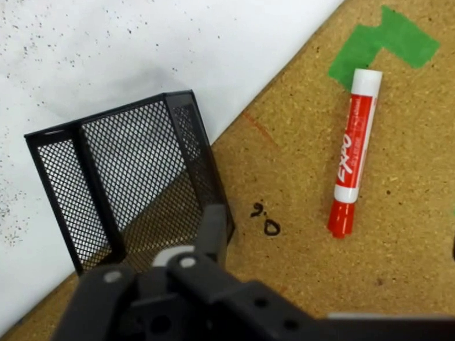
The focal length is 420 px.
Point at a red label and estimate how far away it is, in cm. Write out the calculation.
Location: (355, 143)
Opposite edges: (345, 186), (362, 96)
Apparent size = sqrt((362 - 345)**2 + (186 - 96)**2) = 92 px
Physical size ~ 6.2 cm
Depth = focal length * physical size / apparent size = 420 * 6.2 / 92 = 28.3 cm
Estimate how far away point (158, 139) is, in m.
0.32
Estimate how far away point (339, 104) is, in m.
0.30
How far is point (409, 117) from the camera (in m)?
0.29
